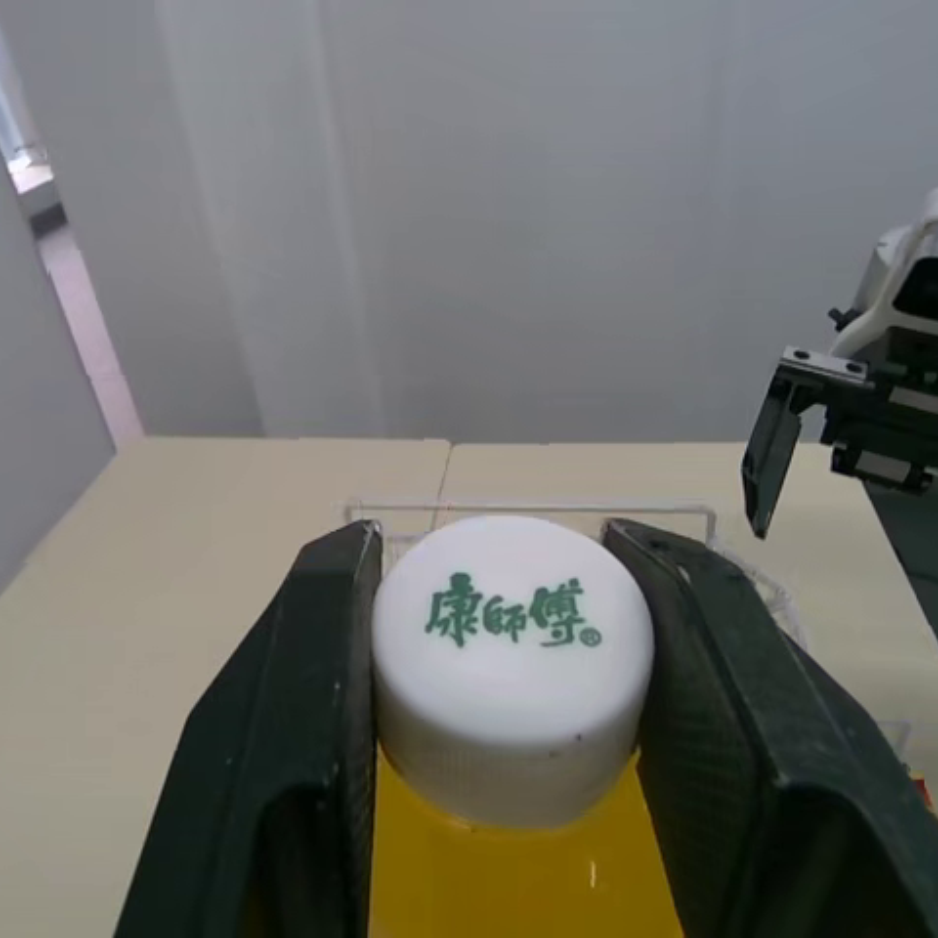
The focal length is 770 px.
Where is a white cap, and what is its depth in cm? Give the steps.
Pixel: (512, 636)
Edges: (512, 516), (512, 825)
Size in pixels = 825 - 516 = 309 px
True size ≈ 3.4 cm
Distance from the camera = focal length · true size / size in pixels = 770 · 3.4 / 309 = 8.5 cm
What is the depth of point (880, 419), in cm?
27.2
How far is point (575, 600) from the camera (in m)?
0.082
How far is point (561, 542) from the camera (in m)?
0.089
